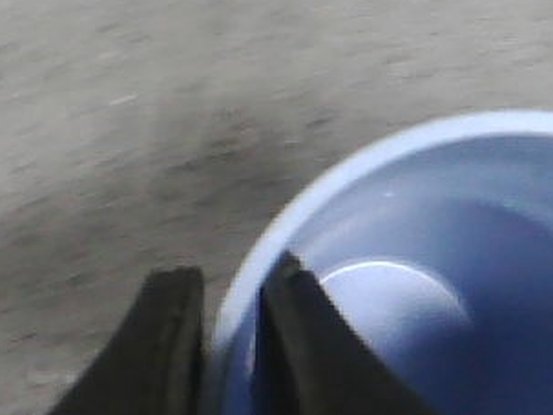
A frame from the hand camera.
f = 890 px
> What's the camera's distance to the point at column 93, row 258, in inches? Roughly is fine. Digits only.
10
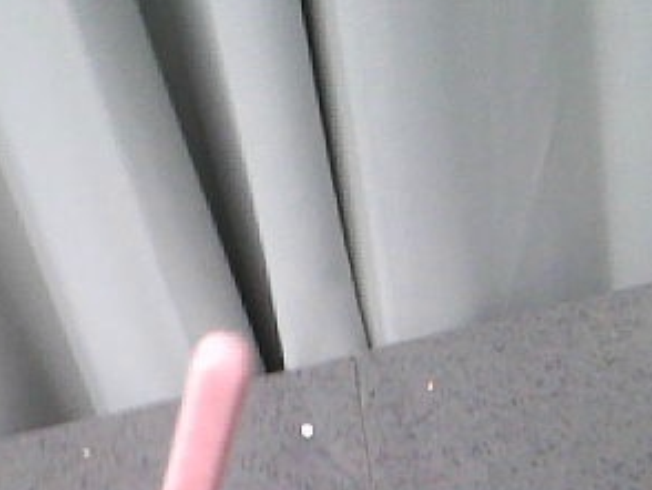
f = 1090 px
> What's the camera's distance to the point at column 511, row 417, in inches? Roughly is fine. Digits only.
18
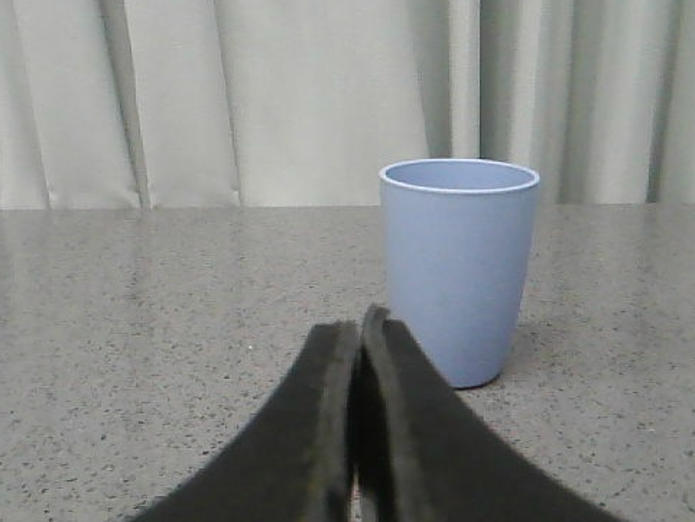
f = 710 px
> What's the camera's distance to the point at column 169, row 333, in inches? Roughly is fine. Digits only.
17
